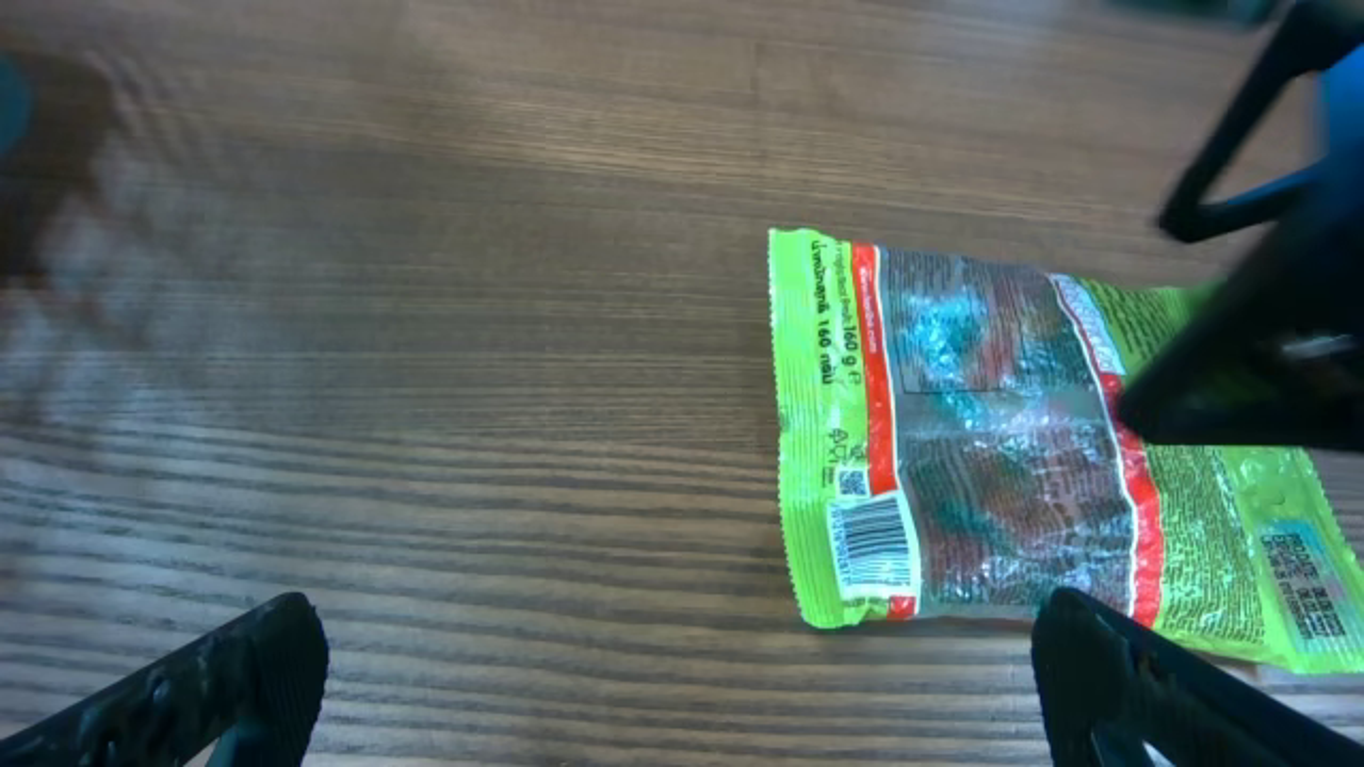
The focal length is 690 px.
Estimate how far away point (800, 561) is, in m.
0.199
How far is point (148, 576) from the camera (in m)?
0.179
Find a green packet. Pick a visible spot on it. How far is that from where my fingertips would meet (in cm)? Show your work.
Where the fingertips would meet: at (677, 630), depth ≈ 9.5 cm
Green packet: at (977, 497), depth ≈ 20.4 cm
Ahead = object depth − fingertip depth = 20.4 − 9.5 = 10.9 cm
Right of the fingertips ≈ 8.7 cm
Down from the fingertips ≈ -0.1 cm
Distance = √(ahead² + right² + down²) = √(10.9² + 8.7² + (-0.1)²) = 13.9 cm
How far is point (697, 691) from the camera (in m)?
0.187
